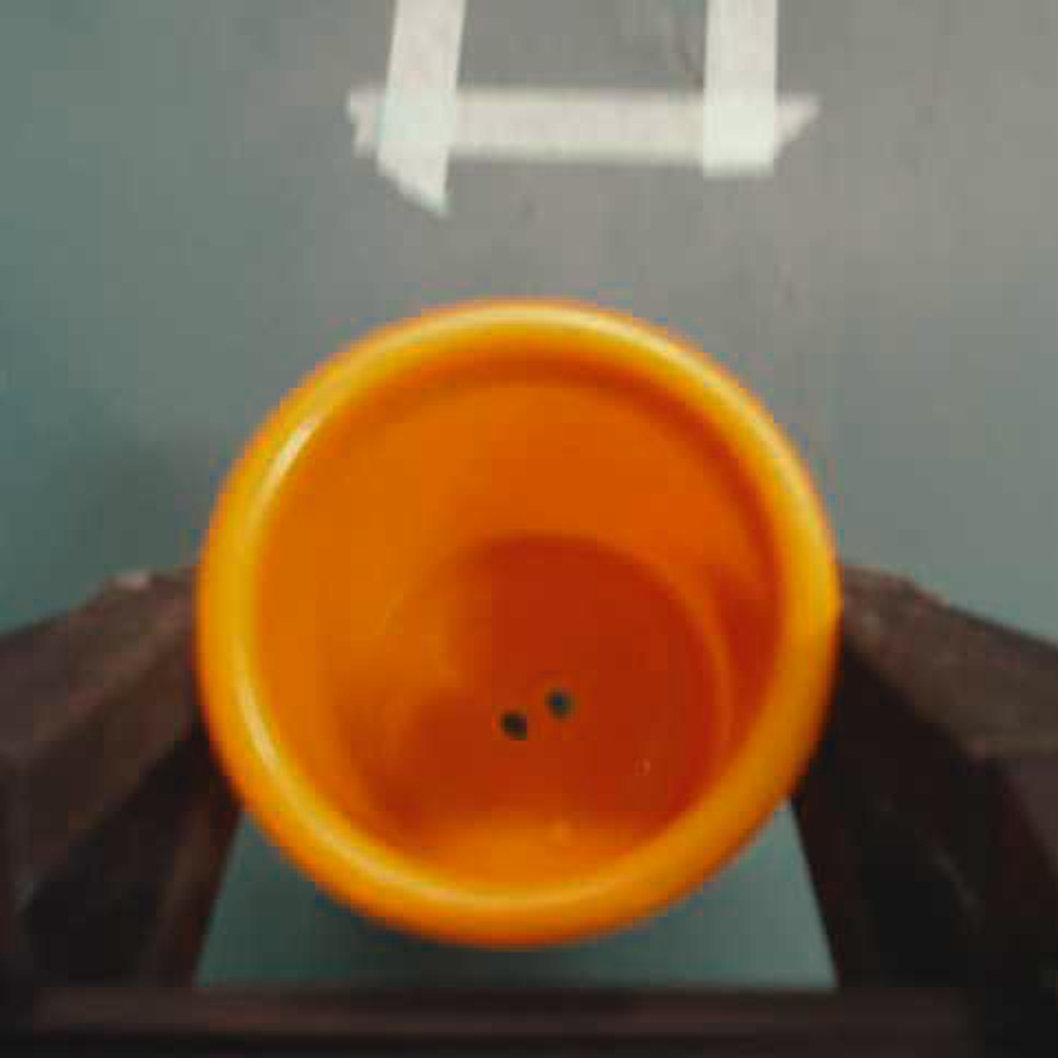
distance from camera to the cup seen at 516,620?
The distance from the camera to the cup seen at 516,620 is 16 centimeters.

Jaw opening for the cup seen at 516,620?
The cup seen at 516,620 measures 5 centimeters across.

